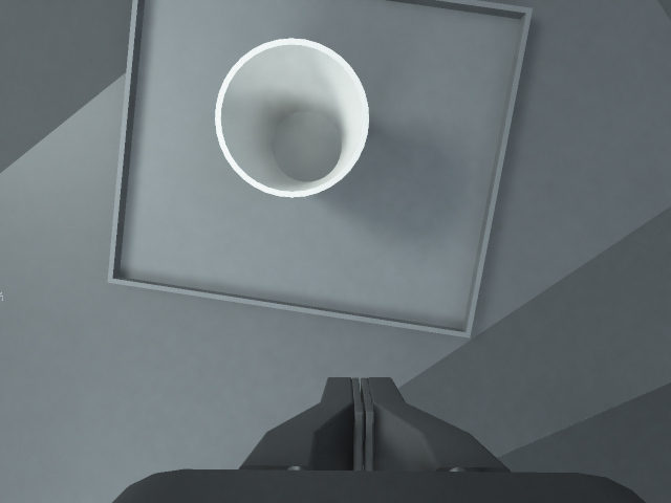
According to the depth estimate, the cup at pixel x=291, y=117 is 26cm from the camera.
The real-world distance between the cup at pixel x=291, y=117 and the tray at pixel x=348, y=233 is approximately 9cm.
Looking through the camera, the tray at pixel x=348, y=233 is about 27cm away.
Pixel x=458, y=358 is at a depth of 28cm.
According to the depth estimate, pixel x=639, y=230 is 27cm from the camera.
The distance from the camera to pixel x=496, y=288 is 28cm.
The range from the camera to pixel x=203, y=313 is 29cm.
